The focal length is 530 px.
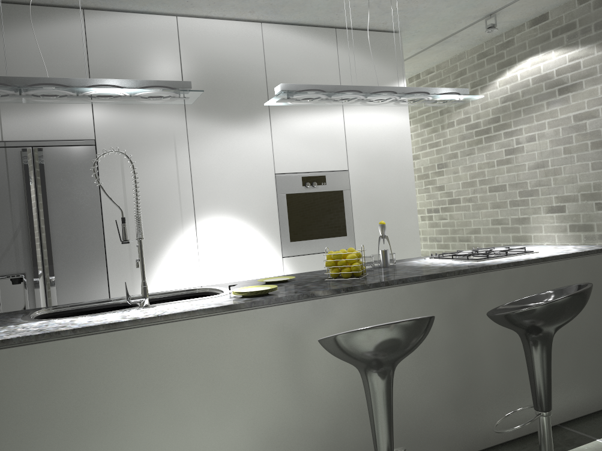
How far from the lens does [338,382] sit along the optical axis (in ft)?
8.12

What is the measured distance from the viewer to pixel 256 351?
2319 millimetres

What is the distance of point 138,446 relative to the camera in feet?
6.91

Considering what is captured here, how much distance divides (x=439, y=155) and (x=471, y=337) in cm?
387

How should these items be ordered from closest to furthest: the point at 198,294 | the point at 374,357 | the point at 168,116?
the point at 374,357, the point at 198,294, the point at 168,116

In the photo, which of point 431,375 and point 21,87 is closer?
point 21,87

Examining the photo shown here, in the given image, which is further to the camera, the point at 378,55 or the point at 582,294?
the point at 378,55

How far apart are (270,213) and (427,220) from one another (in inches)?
114

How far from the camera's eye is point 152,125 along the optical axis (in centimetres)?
403

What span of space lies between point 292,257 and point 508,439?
2.17m

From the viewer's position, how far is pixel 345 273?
9.21ft

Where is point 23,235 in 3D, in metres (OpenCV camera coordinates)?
(-1.88, 0.07, 3.62)

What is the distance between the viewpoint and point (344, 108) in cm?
471

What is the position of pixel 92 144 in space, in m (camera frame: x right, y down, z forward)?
(-1.50, -0.58, 3.82)

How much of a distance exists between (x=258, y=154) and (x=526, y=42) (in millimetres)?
2817

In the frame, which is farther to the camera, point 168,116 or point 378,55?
point 378,55

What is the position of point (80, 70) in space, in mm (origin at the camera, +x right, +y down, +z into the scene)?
(-1589, -1116, 3828)

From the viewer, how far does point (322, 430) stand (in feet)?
7.99

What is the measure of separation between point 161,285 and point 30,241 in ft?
3.11

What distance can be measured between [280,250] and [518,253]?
6.23ft

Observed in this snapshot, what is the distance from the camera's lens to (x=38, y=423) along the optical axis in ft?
6.45

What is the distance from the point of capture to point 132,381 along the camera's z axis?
82.8 inches

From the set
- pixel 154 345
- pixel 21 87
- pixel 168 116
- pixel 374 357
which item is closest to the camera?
pixel 374 357
